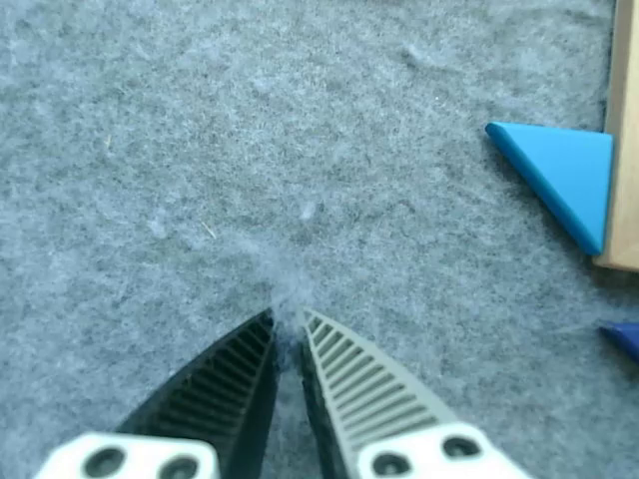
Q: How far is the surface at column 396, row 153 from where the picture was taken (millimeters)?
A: ~133mm
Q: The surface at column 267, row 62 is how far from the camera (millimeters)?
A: ~136mm
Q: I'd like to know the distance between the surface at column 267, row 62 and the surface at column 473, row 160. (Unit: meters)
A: ~0.068m
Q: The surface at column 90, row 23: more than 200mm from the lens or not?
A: no
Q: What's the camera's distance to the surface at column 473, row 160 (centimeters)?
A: ~13.3cm
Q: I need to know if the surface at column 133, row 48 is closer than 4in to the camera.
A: no
